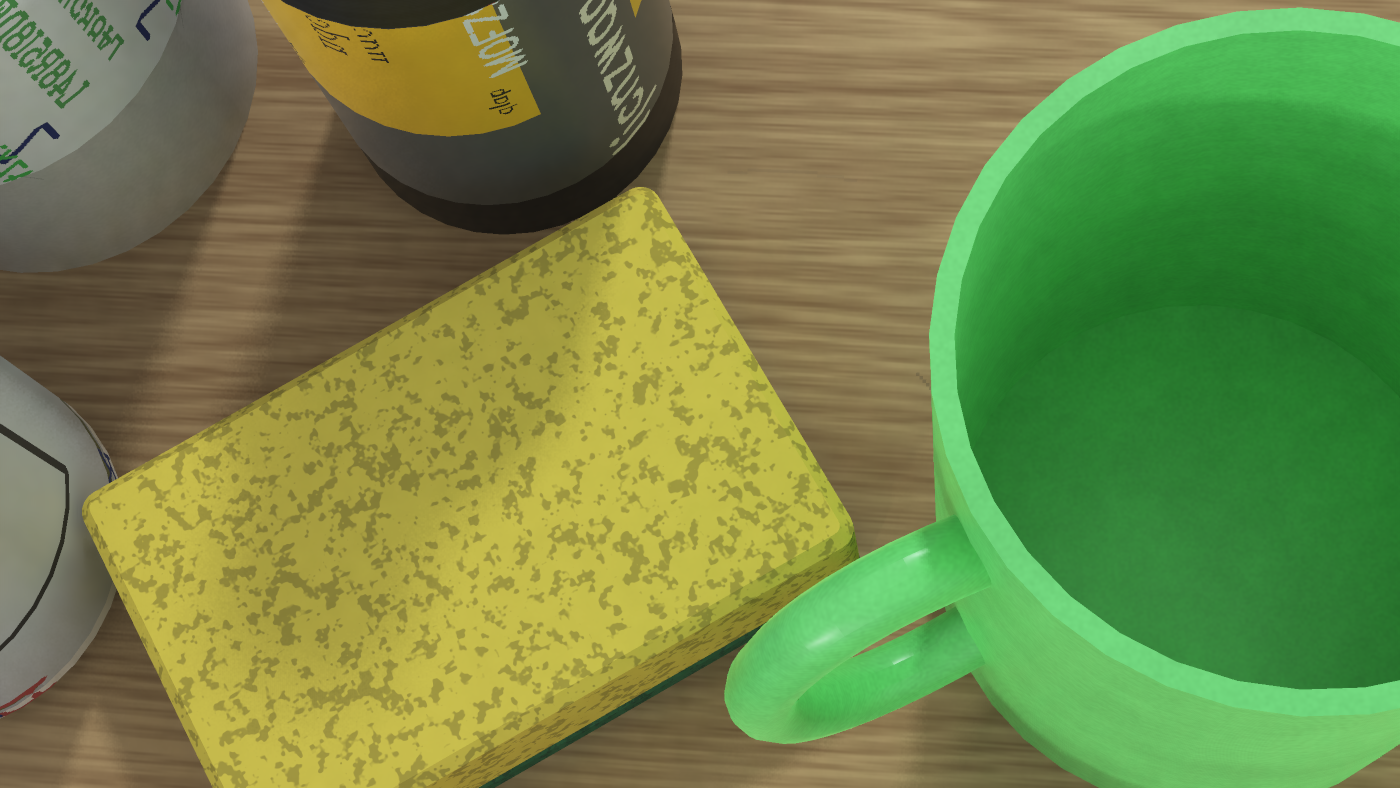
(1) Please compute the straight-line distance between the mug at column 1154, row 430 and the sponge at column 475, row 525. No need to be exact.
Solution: 112 mm
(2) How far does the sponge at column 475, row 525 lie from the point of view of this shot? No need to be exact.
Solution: 354 mm
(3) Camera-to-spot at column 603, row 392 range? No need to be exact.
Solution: 357 mm
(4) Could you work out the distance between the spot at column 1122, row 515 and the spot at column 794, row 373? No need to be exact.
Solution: 60 mm
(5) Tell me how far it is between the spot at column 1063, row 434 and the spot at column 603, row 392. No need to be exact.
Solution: 77 mm
